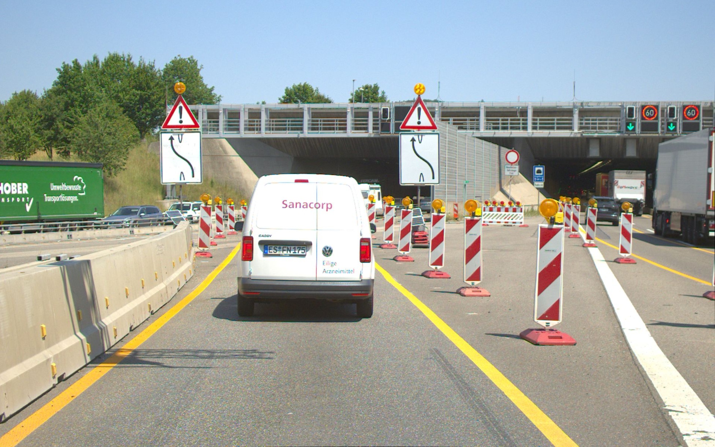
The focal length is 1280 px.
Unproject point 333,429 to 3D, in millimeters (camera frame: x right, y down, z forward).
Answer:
(-143, 1375, 8397)

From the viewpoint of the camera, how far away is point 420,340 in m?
13.9

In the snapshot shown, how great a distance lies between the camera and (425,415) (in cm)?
904

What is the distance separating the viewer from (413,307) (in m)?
18.1

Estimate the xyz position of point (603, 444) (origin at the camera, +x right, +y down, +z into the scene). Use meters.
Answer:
(1.56, 1.41, 8.05)

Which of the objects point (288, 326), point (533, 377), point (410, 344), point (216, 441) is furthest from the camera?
point (288, 326)

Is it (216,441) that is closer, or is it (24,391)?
(216,441)

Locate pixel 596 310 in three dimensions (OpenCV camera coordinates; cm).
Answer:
(341, 128, 1805)

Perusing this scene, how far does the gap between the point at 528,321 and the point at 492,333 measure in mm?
1868

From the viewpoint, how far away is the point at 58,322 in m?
10.2

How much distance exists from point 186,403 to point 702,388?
4.23 m

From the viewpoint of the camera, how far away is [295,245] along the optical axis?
50.1 ft

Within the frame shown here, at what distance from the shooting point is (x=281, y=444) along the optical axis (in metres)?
7.96

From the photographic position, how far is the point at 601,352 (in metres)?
13.3

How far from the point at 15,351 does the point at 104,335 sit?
3.08m

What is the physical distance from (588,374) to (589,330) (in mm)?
3945

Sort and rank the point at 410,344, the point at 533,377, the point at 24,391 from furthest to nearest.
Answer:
the point at 410,344 → the point at 533,377 → the point at 24,391

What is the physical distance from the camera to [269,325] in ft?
50.0

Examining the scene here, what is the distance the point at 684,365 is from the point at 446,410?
3.55 metres

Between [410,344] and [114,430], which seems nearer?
[114,430]

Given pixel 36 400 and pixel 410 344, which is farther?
pixel 410 344

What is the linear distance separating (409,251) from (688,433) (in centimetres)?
2316

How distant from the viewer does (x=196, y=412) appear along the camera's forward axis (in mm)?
9037
